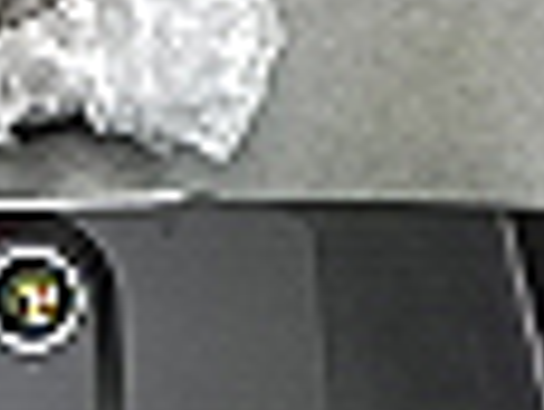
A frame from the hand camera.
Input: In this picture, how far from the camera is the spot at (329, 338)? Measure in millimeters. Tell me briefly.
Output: The spot at (329, 338) appears at a camera distance of 557 mm.
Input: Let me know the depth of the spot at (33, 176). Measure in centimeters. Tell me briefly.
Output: The spot at (33, 176) sits 73.9 cm from the camera.
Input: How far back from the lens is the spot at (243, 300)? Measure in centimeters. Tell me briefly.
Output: Measured from the camera, the spot at (243, 300) is 49.6 cm away.
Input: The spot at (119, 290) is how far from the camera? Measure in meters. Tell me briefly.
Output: The spot at (119, 290) is at a depth of 0.466 m.
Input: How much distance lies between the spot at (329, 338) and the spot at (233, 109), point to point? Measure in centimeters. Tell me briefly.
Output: The straight-line distance between the spot at (329, 338) and the spot at (233, 109) is 21.6 cm.
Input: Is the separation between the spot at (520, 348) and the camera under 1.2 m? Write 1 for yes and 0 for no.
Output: 1
